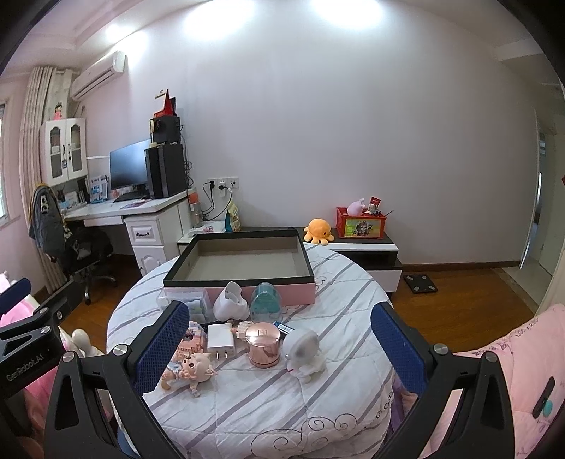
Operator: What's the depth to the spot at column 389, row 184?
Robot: Around 4.8 ft
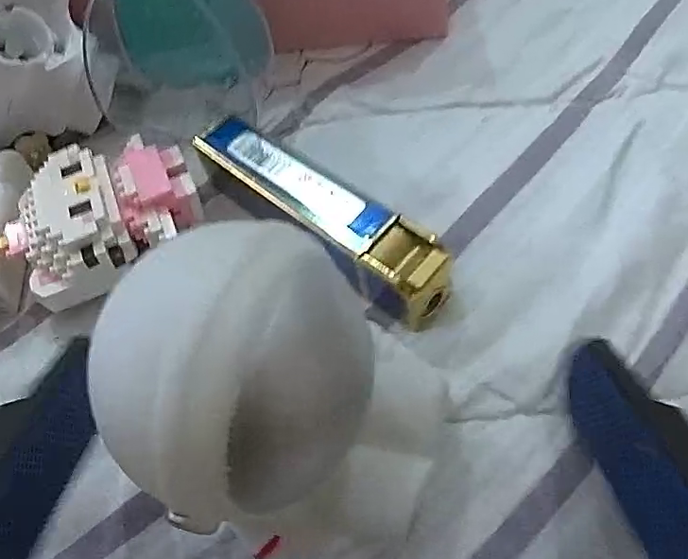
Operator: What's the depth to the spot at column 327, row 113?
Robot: Around 0.6 ft
